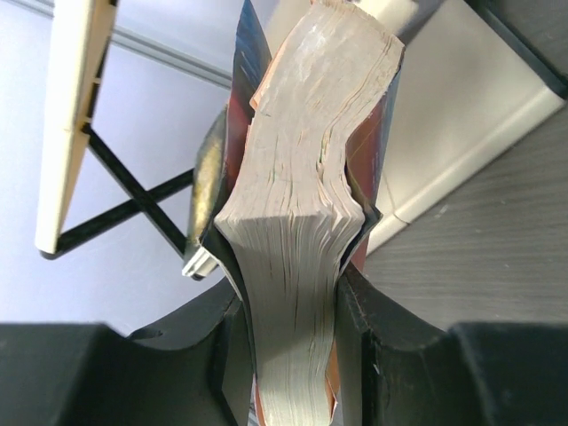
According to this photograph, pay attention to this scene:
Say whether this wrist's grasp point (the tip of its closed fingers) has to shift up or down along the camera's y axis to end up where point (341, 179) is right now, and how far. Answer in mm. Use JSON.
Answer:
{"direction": "up", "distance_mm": 29}

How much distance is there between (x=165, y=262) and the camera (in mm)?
804

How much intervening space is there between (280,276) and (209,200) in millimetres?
443

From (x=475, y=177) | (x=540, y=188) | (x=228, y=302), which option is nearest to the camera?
(x=228, y=302)

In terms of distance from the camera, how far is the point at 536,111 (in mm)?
377

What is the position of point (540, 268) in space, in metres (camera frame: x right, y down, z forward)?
(0.250, 0.054, 0.357)

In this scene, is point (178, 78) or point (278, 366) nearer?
point (278, 366)

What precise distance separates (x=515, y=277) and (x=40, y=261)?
0.75 meters

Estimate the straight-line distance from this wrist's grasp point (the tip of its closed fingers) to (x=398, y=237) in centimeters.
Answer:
42.3

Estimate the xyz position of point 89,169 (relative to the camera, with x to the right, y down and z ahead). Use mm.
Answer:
(-376, -85, 762)

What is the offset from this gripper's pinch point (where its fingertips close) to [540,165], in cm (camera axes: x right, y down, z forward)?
(26.0, -6.9, 23.1)

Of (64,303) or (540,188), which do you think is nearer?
(540,188)

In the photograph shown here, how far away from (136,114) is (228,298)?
0.81 meters

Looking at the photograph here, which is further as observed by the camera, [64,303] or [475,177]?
[64,303]

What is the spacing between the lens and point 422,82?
529 mm

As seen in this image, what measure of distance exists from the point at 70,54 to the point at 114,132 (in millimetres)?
528

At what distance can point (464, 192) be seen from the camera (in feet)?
1.50

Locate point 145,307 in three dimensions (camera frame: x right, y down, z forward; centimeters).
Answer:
(-27.5, 18.8, 77.4)

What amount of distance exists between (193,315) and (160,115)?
2.706 feet

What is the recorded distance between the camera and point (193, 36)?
31.23 inches

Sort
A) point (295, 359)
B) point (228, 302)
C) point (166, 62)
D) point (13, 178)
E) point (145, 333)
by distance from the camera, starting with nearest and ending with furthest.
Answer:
1. point (145, 333)
2. point (228, 302)
3. point (295, 359)
4. point (13, 178)
5. point (166, 62)

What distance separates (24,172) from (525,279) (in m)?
0.80

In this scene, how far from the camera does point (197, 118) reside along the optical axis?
2.885 ft

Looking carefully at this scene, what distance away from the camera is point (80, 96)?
33.0 centimetres

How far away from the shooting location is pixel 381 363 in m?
0.06

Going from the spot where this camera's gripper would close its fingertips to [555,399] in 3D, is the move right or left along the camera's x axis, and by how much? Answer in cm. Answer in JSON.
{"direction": "right", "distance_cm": 1.6}

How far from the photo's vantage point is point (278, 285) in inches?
4.46
